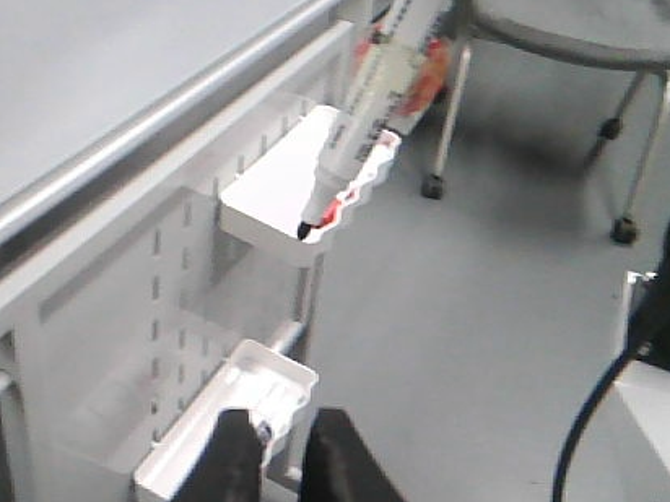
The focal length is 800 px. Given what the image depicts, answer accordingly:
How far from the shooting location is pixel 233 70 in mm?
527

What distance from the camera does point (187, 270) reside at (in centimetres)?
60.9

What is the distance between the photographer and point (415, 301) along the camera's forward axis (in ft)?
5.43

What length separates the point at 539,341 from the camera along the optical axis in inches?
64.32

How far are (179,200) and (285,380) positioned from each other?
0.29m

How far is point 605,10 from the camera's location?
1.87 m

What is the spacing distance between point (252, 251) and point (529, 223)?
4.385 ft

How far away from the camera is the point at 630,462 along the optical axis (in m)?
0.47

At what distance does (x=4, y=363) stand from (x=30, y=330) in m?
0.02

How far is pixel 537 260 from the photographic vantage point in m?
1.85

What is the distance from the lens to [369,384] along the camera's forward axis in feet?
4.77

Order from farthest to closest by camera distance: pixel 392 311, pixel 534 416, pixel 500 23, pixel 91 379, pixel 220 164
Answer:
pixel 500 23
pixel 392 311
pixel 534 416
pixel 220 164
pixel 91 379

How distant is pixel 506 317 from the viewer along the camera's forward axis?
167.2 cm

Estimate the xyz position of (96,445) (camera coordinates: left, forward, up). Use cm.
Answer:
(17.2, 57.4, -14.1)

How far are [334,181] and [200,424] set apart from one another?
20.50 inches

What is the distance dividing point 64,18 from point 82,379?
0.809ft

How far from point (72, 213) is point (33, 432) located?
0.435 feet

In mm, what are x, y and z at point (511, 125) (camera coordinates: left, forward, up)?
(-502, 2328, 358)

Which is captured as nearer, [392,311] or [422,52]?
[422,52]

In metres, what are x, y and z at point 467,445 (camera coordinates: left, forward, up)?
(-0.224, 1.388, -0.331)

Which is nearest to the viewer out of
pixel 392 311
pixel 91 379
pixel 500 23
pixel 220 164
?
pixel 91 379

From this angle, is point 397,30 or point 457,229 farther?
point 457,229

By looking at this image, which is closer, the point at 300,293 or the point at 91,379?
the point at 91,379
